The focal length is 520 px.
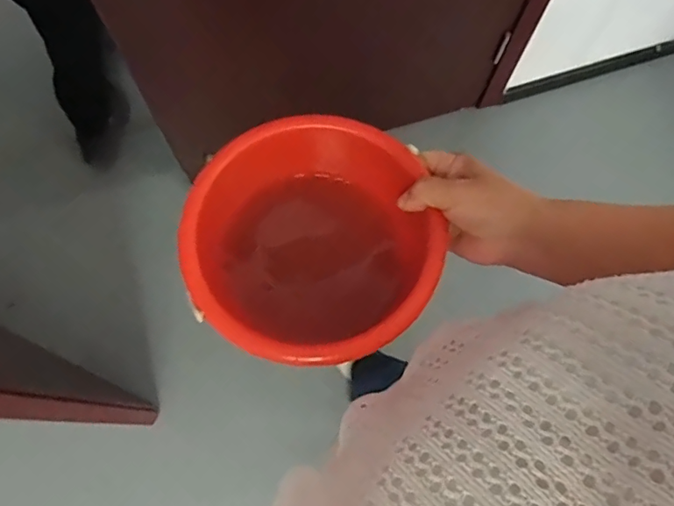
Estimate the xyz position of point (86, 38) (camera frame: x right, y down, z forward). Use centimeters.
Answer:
(-63.4, -54.4, 128.3)

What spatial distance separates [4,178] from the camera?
1.357m

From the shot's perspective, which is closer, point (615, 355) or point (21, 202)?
point (615, 355)

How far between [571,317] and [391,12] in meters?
1.195

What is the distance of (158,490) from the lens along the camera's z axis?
79.1 centimetres

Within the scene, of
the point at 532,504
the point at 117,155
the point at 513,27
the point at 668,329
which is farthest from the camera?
the point at 117,155

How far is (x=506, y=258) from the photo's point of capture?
38.4 cm

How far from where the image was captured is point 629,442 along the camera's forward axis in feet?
0.695

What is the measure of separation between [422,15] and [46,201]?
1106mm

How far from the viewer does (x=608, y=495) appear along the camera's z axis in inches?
8.05

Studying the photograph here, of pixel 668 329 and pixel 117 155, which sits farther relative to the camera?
pixel 117 155

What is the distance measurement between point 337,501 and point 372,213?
10.01 inches

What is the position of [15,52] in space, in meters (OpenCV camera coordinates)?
(-0.804, -0.502, 1.263)

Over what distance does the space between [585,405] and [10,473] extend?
0.740 m

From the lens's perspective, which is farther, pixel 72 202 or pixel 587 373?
pixel 72 202

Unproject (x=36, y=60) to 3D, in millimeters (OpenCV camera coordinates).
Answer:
(-757, -484, 1275)

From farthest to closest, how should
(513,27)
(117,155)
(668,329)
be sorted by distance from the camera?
(117,155) → (513,27) → (668,329)

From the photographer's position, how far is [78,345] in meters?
1.364

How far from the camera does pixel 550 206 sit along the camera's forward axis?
368 millimetres

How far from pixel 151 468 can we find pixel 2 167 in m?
0.989

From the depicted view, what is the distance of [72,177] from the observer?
1434 millimetres

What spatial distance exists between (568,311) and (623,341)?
0.034 m

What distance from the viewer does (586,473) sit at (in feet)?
0.700
